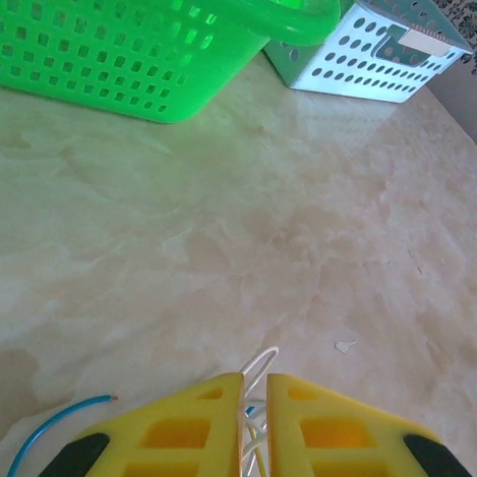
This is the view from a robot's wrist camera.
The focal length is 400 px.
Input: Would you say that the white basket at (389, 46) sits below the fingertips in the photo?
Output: no
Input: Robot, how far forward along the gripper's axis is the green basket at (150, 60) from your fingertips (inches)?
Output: 4.7 inches
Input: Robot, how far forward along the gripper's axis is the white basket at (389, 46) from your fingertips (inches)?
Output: 11.4 inches
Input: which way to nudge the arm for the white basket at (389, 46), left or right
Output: right
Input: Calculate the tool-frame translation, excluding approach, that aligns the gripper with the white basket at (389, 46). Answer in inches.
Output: right: 4.2 inches, up: 3.0 inches
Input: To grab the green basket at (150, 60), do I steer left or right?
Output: left
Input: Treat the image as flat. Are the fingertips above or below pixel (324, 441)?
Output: above
